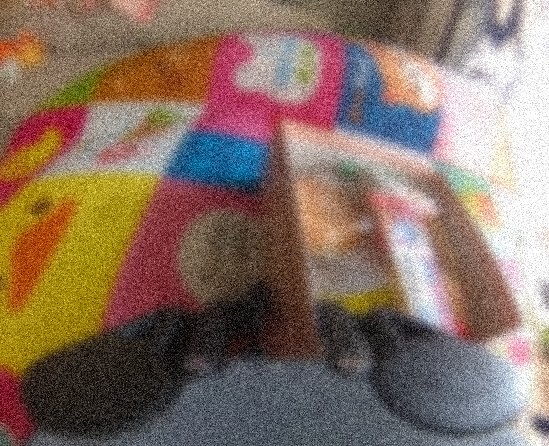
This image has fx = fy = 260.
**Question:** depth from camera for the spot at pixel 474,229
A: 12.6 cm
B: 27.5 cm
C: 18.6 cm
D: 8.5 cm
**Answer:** C: 18.6 cm

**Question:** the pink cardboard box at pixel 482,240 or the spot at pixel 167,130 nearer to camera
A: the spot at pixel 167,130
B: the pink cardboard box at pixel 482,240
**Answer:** B: the pink cardboard box at pixel 482,240

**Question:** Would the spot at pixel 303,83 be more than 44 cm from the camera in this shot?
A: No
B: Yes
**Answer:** A: No

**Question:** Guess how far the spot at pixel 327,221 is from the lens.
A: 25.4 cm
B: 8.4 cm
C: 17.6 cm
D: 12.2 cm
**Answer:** C: 17.6 cm

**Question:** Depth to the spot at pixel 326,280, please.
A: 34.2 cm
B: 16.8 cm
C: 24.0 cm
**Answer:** B: 16.8 cm

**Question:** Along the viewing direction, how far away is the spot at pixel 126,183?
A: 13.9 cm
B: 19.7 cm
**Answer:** B: 19.7 cm

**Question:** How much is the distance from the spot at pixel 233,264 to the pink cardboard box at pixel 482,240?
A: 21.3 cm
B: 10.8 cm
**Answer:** A: 21.3 cm

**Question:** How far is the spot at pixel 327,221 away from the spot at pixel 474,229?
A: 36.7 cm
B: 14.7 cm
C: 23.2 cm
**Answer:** B: 14.7 cm

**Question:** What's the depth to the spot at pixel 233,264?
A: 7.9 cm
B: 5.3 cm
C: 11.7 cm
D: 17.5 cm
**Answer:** D: 17.5 cm

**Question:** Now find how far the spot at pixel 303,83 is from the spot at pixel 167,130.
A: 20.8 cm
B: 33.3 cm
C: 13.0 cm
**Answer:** A: 20.8 cm

